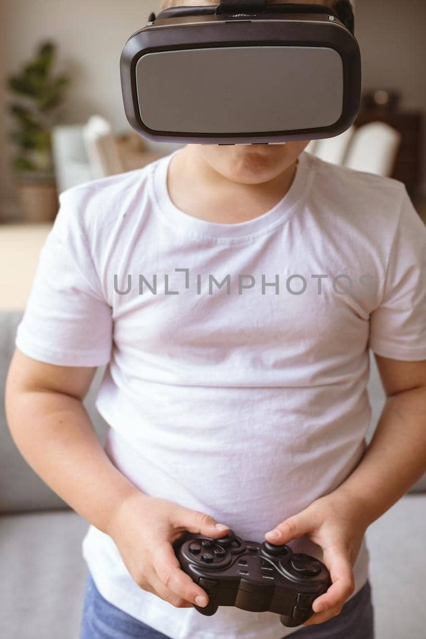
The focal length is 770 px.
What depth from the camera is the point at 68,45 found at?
6569 millimetres

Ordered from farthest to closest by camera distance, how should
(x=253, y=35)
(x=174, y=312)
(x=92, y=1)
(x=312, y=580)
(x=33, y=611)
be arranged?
(x=92, y=1) → (x=33, y=611) → (x=174, y=312) → (x=312, y=580) → (x=253, y=35)

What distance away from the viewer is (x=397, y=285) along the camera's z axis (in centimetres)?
66

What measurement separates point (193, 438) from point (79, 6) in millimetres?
6569

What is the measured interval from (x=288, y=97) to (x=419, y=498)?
1232mm

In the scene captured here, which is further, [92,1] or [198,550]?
[92,1]

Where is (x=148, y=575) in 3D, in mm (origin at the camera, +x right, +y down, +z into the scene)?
(-48, 189, 582)

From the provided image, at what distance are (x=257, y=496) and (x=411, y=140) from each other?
8.67m

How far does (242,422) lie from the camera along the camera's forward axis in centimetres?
65

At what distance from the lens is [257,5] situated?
43 centimetres

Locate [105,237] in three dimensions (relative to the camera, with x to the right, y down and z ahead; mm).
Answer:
(-91, -70, 653)

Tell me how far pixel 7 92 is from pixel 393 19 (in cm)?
470

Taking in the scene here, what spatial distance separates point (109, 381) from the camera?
0.74m

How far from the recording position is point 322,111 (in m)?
0.42

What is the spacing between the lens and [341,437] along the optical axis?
0.67m

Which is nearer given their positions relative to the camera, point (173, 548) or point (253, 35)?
point (253, 35)

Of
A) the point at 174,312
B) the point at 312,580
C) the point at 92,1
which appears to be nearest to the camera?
the point at 312,580

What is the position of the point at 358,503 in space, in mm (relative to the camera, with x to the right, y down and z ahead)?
(118, 149, 627)

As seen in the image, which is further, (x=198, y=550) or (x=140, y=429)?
(x=140, y=429)

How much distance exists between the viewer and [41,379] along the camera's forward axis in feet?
2.27

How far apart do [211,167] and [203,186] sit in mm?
17

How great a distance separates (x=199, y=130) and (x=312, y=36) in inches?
3.1

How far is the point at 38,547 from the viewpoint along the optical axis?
4.43 ft
